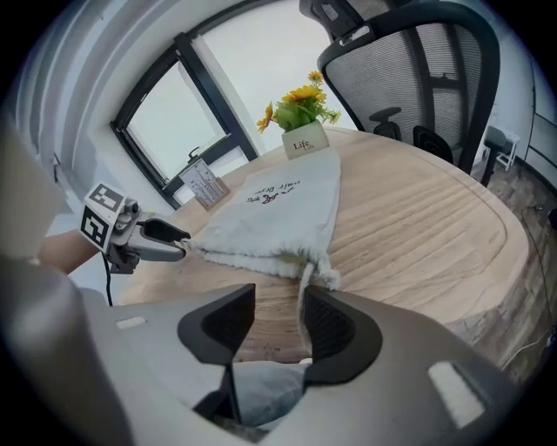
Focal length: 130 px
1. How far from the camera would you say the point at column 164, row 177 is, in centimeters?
Approximately 95.4 centimeters
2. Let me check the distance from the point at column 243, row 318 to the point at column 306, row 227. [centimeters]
Approximately 10.3 centimeters
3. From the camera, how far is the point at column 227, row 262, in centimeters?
Approximately 17.1 centimeters
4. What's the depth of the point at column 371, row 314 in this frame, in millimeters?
Approximately 46 millimeters
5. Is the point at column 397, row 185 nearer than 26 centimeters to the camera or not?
Yes
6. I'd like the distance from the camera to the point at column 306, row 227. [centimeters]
Approximately 14.1 centimeters
